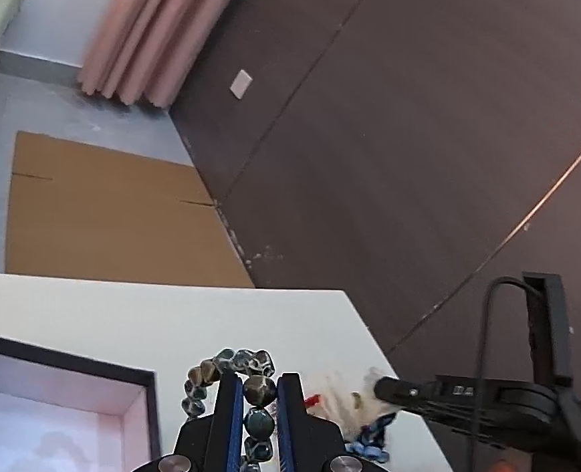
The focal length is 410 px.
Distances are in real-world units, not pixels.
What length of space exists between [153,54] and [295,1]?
0.571 m

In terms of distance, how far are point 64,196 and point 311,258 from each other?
0.680m

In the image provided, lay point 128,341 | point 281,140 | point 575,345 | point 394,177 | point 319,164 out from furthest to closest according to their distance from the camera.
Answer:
1. point 281,140
2. point 319,164
3. point 394,177
4. point 575,345
5. point 128,341

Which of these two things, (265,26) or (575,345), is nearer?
(575,345)

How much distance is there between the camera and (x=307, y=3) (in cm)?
117.9

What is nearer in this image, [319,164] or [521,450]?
[521,450]

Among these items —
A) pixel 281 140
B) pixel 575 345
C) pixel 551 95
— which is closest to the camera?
pixel 575 345

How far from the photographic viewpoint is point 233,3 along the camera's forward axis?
1.508m

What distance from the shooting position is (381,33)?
3.155 ft

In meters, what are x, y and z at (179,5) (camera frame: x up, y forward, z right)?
(0.859, 1.302, -0.383)

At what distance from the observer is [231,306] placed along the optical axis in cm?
37.9

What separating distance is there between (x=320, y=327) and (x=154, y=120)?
1.465 meters

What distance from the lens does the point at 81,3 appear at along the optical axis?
1243 millimetres

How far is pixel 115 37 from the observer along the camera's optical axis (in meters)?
1.259

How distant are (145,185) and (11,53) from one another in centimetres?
83.0

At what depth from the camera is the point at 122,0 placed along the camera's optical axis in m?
1.200

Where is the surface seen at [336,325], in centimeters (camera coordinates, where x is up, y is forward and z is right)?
(-9.9, 45.4, 5.3)

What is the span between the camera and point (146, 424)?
19.1cm

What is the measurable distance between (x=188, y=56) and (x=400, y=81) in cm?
95.6

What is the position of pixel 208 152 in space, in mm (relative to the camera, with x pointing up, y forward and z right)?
(307, 1451, -293)

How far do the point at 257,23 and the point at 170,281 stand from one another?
0.982 m

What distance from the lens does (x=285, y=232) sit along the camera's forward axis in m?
1.114

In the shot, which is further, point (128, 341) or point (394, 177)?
point (394, 177)
